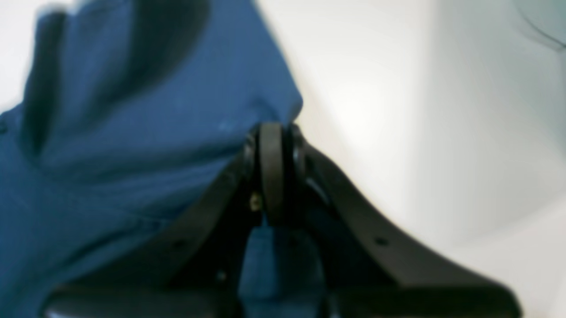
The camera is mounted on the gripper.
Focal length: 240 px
How long would a straight line from the spot at [268, 38] to the spot at [86, 258] be? Measure in centimetres. 16.5 cm
how far away is the spot at [552, 63] from the spot at [485, 199]
Measure in centimetres. 12.2 cm
Which one's nearer, the spot at [268, 38] or the spot at [86, 258]? The spot at [86, 258]
How much distance lies between the spot at [557, 144] and the spot at [75, 58], point to point? Measure in centimetres. 31.8 cm
